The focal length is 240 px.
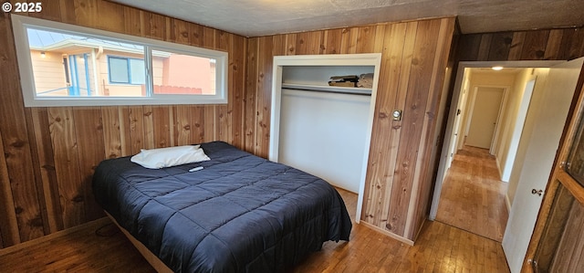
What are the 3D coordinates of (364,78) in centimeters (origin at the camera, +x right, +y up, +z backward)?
(90, 71, -300)

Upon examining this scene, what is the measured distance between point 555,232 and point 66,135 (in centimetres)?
359

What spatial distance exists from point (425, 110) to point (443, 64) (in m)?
0.42

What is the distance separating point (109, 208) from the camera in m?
2.12

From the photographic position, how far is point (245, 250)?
1433 millimetres

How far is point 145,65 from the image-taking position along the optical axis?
2.66 m

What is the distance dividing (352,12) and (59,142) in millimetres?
2854

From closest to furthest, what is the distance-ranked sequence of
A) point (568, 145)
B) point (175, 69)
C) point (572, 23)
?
1. point (568, 145)
2. point (572, 23)
3. point (175, 69)

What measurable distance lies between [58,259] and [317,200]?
219 centimetres

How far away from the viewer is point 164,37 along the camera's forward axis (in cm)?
268

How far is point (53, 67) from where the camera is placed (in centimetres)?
215

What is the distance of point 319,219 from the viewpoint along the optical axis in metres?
2.03

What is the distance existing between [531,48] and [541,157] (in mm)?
1064

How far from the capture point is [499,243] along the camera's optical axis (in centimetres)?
263

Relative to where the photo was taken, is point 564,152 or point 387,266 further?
point 387,266

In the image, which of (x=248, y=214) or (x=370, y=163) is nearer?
(x=248, y=214)

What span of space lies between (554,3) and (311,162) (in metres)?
3.07

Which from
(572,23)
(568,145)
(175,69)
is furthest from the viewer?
(175,69)

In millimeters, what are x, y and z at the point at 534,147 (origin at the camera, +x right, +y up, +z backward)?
(2252, -102, -2252)

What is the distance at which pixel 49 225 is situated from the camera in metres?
2.23

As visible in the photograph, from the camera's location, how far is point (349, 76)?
3.19m

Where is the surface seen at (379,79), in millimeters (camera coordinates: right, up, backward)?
(898, 583, -2496)

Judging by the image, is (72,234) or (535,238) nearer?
(535,238)
